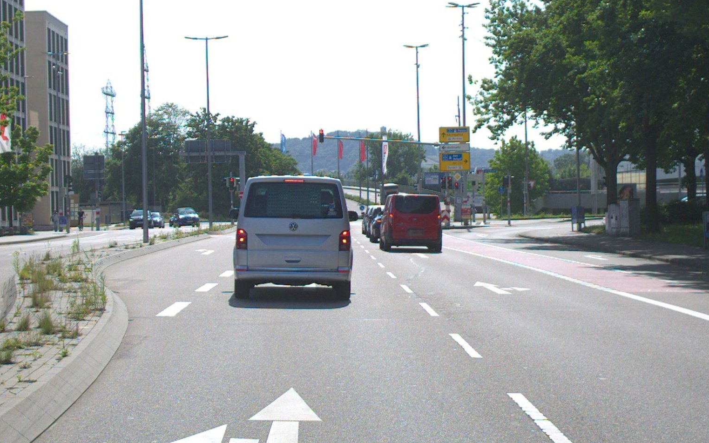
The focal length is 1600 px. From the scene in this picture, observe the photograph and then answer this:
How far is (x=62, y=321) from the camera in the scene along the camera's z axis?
57.5ft

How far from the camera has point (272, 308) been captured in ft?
75.5

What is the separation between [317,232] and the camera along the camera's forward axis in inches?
944

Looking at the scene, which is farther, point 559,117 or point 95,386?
point 559,117

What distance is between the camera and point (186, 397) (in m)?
12.4

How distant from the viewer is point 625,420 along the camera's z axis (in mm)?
11320

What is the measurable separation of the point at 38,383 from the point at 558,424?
3841 mm

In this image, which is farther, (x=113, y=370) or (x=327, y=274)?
(x=327, y=274)

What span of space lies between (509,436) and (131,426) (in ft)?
8.31

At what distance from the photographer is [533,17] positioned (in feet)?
258

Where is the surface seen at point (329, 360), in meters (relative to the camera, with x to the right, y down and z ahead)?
(-0.24, 1.33, 15.42)

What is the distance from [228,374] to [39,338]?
6.78 feet

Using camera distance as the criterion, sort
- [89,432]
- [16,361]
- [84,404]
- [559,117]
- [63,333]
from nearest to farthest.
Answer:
[89,432], [84,404], [16,361], [63,333], [559,117]

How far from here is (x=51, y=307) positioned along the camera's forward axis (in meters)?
20.4

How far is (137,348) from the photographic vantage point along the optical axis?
16.5m

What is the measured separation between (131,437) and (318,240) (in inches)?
547

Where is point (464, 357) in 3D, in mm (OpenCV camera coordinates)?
(1096, 1345, 15844)

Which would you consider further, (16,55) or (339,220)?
(16,55)

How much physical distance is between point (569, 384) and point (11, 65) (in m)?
56.2

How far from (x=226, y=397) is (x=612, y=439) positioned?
330cm

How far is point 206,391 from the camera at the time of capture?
12852mm

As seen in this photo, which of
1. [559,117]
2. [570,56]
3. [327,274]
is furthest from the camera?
[559,117]

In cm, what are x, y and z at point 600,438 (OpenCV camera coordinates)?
(160, 140, 1037)
